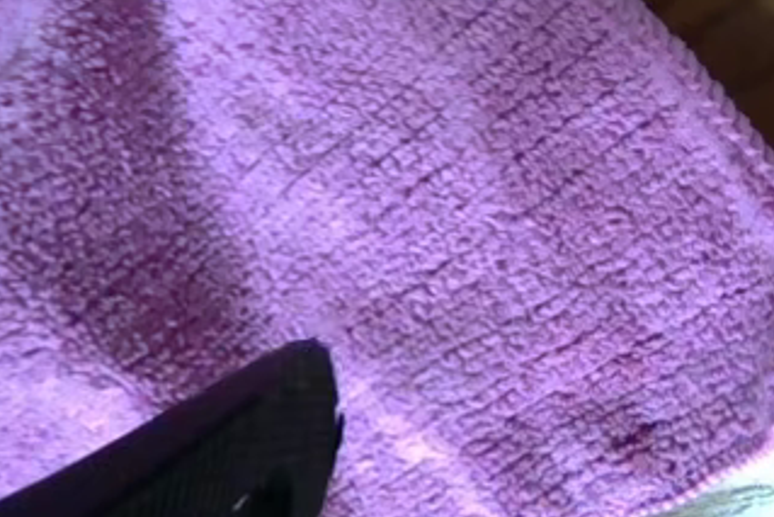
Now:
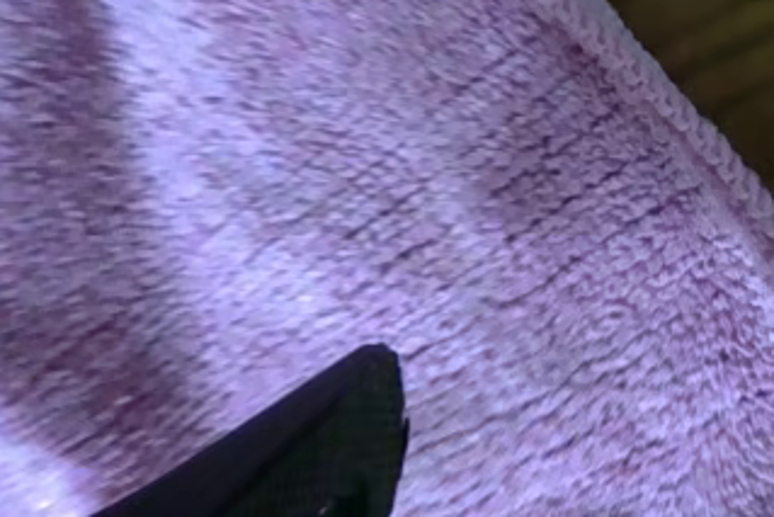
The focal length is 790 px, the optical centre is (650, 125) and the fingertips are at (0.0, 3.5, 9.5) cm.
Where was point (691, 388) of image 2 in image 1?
[681, 285]
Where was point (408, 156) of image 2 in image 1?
[424, 88]
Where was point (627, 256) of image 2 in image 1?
[622, 167]
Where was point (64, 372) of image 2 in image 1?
[119, 298]
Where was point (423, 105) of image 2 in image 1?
[435, 39]
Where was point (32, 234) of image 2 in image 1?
[88, 170]
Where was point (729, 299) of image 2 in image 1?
[708, 205]
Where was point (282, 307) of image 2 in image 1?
[316, 233]
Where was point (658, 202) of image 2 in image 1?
[646, 117]
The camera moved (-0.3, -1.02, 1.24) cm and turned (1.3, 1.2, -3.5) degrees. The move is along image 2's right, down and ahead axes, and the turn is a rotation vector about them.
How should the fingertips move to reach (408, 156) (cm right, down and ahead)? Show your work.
In image 1: (424, 88)
Lens distortion: small
With the camera's turn undone = (424, 88) rotated by (-1.3, -1.2, 3.5) degrees = (408, 91)
Shift in y = 91 - 156 = -65 px
Pixels from centre = 91 - 125 = -34 px
Depth = (focal length * move down - pixels from centre * move ahead) / shift = (790 * (-1.02) - (-34) * 1.24) / (-65) = (-805.8 - (-42.16)) / (-65) = -763.64 / (-65) = 11.7 cm
Right of the camera = (x - centre x) * depth / focal length = (408 - 650) * 11.7 / 790 = -3.6 cm
Down from the camera = (y - centre y) * depth / focal length = (156 - 125) * 11.7 / 790 = 0.5 cm
Offset = (right, down, depth) - fingertips = (-3.6, 0.5, 11.7) - (0.0, 3.5, 9.5) = (-3.6, -3.0, 2.2) cm
Between the fingers? no
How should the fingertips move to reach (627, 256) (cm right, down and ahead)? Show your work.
In image 1: (622, 167)
Lens distortion: small
With the camera's turn undone = (622, 167) rotated by (-1.3, -1.2, 3.5) degrees = (602, 183)
Shift in y = 183 - 256 = -73 px
Pixels from centre = 183 - 125 = 58 px
Depth = (focal length * move down - pixels from centre * move ahead) / shift = (790 * (-1.02) - 58 * 1.24) / (-73) = (-805.8 - 71.92) / (-73) = -877.72 / (-73) = 12.0 cm
Right of the camera = (x - centre x) * depth / focal length = (627 - 650) * 12.0 / 790 = -0.3 cm
Down from the camera = (y - centre y) * depth / focal length = (256 - 125) * 12.0 / 790 = 2.0 cm
Offset = (right, down, depth) - fingertips = (-0.3, 2.0, 12.0) - (0.0, 3.5, 9.5) = (-0.3, -1.5, 2.5) cm
Between the fingers? no
